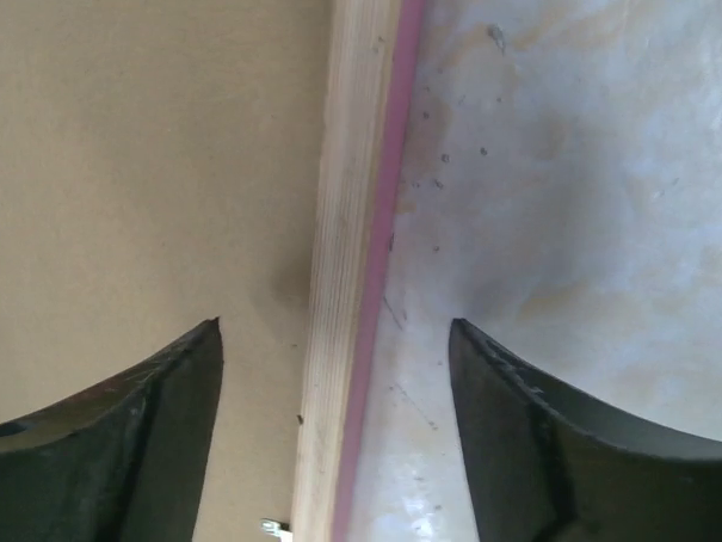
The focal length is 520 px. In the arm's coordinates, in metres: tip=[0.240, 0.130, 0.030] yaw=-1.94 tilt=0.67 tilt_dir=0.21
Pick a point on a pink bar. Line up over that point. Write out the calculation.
Pink bar: at (351, 449)
Where the gripper would land: (351, 315)
Gap right in the image ≈ -0.003 m
Gap up in the image ≈ -0.056 m
Image right, in the arm's axes = (cos(yaw), sin(yaw)) = (cos(-1.94), sin(-1.94)) = (-0.361, -0.933)
Image up, in the arm's axes = (-sin(yaw), cos(yaw)) = (0.933, -0.361)
Move = gap right × image right + gap up × image up = -0.003 × (-0.361, -0.933) + (-0.056) × (0.933, -0.361) = (-0.051, 0.023) m
New position = tip + move = (0.240, 0.130) + (-0.051, 0.023) = (0.189, 0.153) m
Distance to move = √((-0.051)² + 0.023²) = 0.056 m
Lined up already (within 0.02 m)? 0.056 ≥ 0.02, so no
